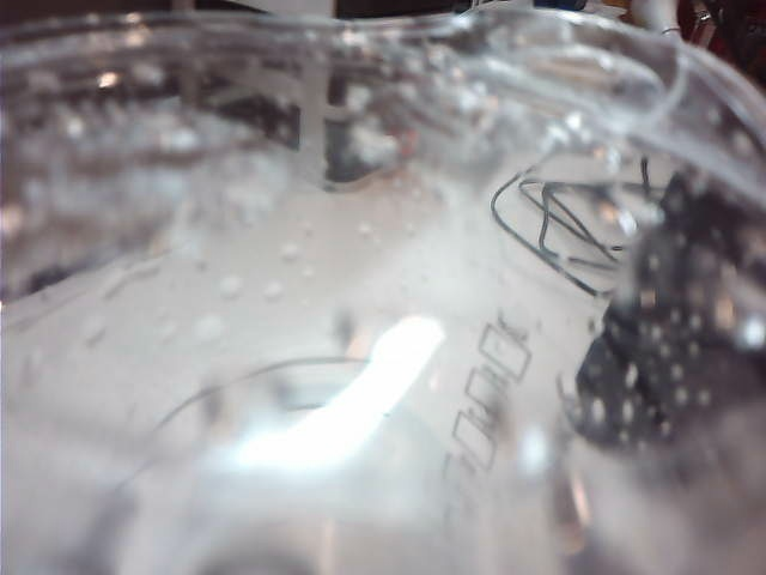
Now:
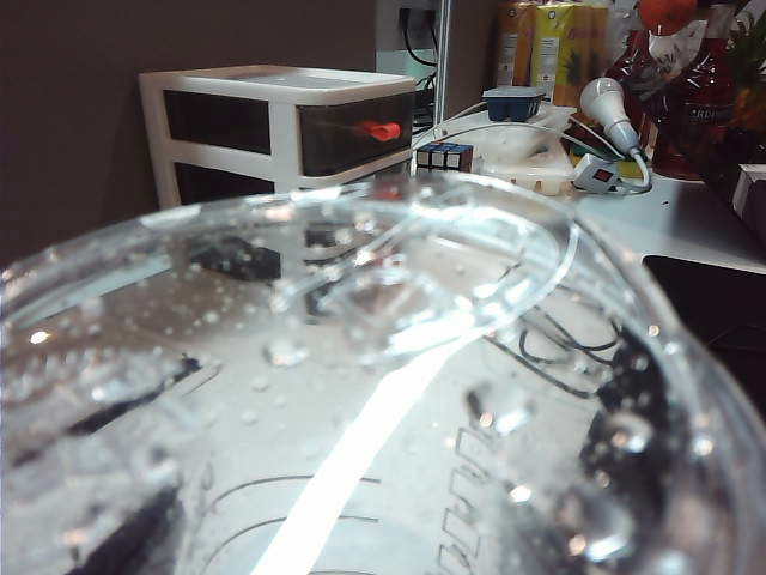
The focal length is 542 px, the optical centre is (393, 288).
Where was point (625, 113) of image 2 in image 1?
[677, 21]
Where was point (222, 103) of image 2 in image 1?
out of view
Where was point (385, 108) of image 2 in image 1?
out of view
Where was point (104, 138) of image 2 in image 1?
out of view
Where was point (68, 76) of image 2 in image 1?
out of view
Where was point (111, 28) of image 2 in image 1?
out of view
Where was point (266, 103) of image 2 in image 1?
out of view
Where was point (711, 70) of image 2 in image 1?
out of view
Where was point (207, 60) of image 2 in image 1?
out of view
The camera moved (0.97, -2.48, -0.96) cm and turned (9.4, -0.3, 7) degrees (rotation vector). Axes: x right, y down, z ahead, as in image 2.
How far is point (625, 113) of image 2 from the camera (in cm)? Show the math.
In image 1: (677, 21)
Lens distortion: small
Corrected for the turn = (677, 21) rotated by (-9.4, 0.3, -7) degrees = (634, 94)
Parallax in y = 94 - 113 = -19 px
Pixels from centre = 94 - 288 = -194 px
Depth = (focal length · move down - pixels from centre · move ahead) / parallax = (542 · (-2.48) - (-194) · (-0.96)) / (-19) = (-1344.16 - 186.24) / (-19) = -1530.4 / (-19) = 80.5 cm
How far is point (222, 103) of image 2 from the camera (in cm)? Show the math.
In image 1: out of view, so can't triangulate
Depth by eye ≈ 36.1 cm
